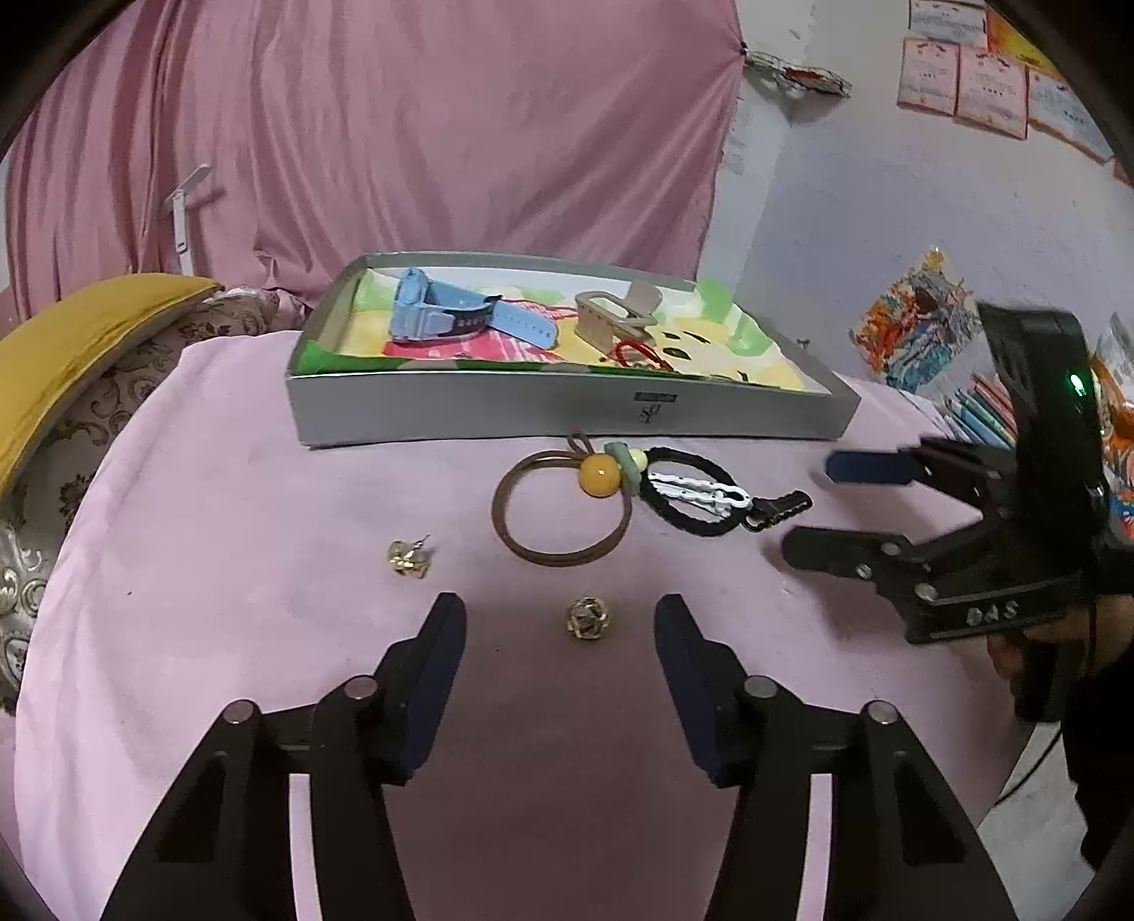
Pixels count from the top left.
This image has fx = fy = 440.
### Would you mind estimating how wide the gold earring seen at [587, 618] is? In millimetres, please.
14 millimetres

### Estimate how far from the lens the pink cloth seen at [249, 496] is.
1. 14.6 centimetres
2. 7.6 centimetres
1.

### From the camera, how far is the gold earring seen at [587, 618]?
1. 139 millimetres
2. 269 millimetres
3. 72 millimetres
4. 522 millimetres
1.

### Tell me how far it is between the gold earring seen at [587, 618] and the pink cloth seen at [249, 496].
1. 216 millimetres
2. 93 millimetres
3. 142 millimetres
3.

